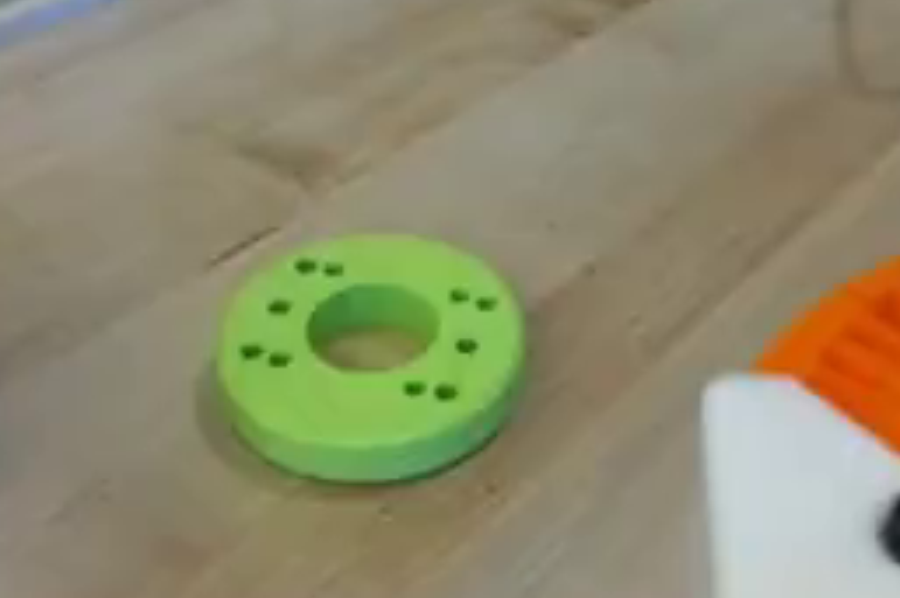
The green disc has a width of 8.5 centimetres.
The camera sees the green disc at a depth of 34.4 centimetres.
